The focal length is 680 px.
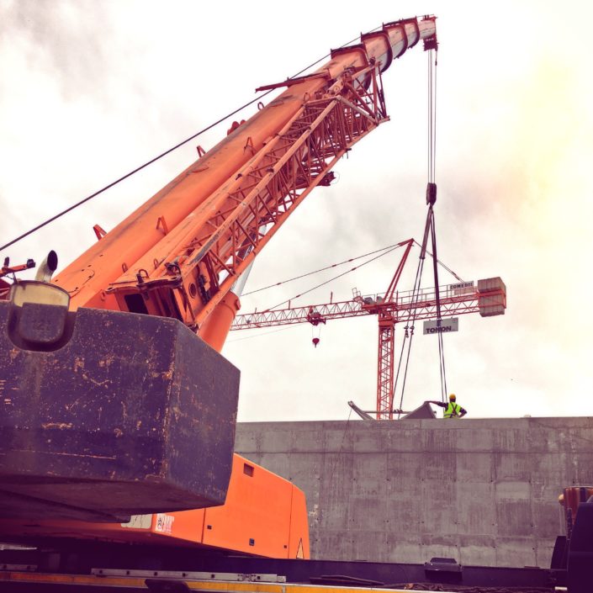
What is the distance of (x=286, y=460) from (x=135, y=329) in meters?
17.6

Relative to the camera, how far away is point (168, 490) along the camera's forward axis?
362 cm

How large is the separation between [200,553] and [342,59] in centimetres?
765

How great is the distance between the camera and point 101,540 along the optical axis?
699 centimetres

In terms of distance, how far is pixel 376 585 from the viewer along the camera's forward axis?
229 inches

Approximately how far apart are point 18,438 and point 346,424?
1733cm

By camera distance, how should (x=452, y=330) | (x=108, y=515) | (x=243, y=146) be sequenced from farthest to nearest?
(x=452, y=330)
(x=243, y=146)
(x=108, y=515)

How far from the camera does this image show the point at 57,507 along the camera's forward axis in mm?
4453

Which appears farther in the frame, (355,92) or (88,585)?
(355,92)

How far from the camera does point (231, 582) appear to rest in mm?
6125

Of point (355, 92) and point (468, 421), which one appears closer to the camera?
point (355, 92)

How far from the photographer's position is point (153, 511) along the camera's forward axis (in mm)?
4402

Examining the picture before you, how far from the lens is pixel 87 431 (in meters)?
3.43

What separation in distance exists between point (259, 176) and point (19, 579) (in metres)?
5.03

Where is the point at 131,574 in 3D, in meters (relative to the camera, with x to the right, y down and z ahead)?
(-1.62, 2.72, 6.71)

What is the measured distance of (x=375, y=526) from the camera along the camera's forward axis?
18.8 meters

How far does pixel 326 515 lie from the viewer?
1934cm

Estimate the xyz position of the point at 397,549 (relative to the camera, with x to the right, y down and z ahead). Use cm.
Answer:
(271, 680, 1839)

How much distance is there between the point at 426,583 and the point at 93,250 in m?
4.28

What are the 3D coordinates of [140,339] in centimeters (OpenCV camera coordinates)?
(-83, 23, 364)

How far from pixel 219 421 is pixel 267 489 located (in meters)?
4.08

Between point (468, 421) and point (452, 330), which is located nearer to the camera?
point (468, 421)

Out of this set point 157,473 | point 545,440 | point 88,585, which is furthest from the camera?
point 545,440
